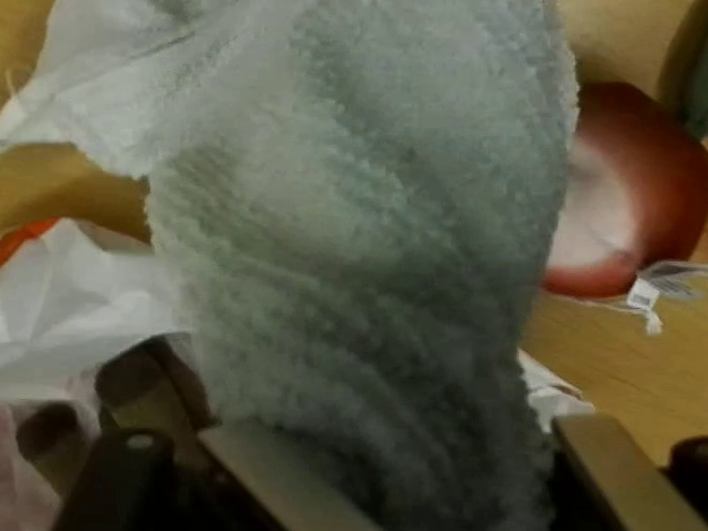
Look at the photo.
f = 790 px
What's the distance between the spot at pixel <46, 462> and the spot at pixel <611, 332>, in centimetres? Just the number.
27.7
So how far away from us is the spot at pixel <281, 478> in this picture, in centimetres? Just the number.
10.8
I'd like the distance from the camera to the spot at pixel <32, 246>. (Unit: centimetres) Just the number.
31.2
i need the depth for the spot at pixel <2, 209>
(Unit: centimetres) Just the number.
34.8
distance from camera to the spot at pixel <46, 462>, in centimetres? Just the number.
36.0
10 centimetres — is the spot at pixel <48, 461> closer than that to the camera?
No.
